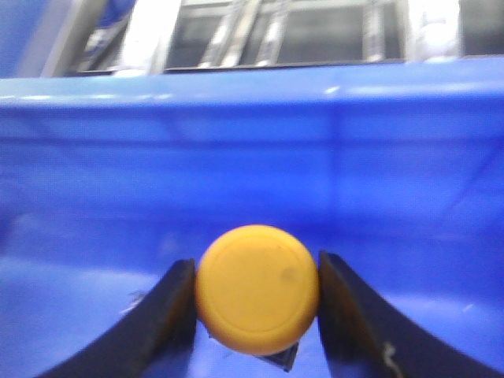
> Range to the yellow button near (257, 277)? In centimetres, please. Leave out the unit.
10.6
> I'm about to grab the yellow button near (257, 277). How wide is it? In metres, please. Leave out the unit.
0.029
